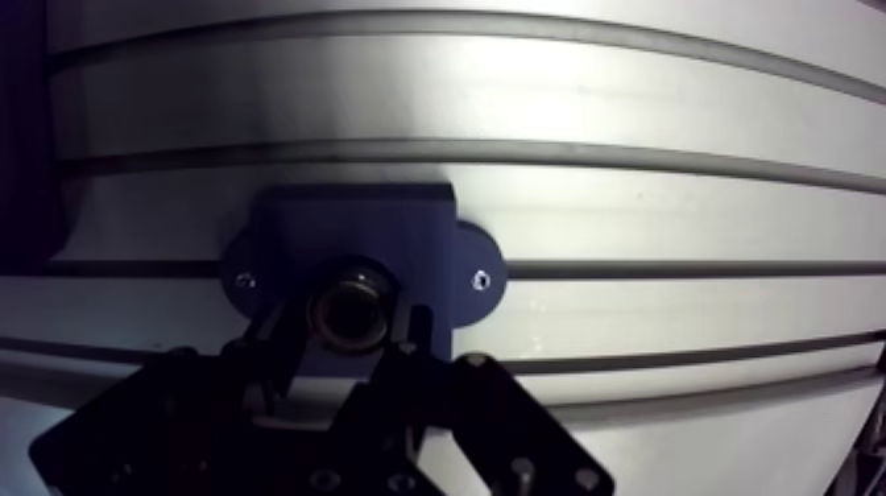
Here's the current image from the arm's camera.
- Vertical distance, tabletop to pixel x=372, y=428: 115 mm.
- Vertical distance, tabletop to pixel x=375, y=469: 128 mm.
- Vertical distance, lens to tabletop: 191 mm.
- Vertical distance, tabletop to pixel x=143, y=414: 108 mm.
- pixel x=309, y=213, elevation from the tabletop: 23 mm.
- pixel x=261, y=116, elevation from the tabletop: 0 mm.
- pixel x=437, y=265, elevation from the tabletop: 24 mm.
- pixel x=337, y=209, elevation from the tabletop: 24 mm.
